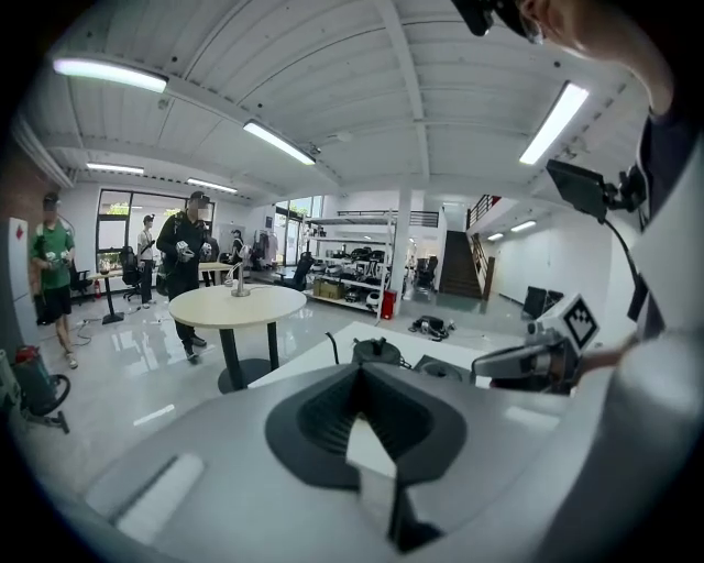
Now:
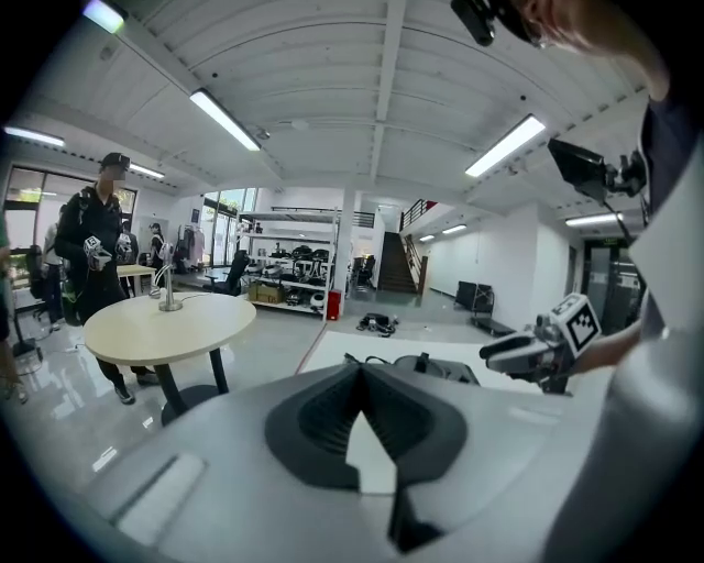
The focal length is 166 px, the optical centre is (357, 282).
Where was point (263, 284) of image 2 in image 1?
[325, 281]
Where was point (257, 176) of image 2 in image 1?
[319, 185]
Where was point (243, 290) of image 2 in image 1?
[308, 286]
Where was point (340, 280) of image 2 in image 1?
[396, 281]
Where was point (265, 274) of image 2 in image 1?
[327, 273]
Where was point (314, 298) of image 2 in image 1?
[370, 296]
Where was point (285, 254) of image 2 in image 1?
[345, 255]
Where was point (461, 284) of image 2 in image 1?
[530, 289]
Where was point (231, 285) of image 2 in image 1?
[297, 281]
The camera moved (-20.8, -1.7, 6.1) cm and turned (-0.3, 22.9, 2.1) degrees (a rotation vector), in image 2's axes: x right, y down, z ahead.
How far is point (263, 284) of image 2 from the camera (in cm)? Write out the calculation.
Same point in image 1: (325, 281)
Lens distortion: too large to triangulate
Depth by eye ≈ 283.7 cm
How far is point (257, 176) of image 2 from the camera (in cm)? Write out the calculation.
Same point in image 1: (319, 185)
Lens distortion: too large to triangulate
Depth by eye ≈ 303.7 cm
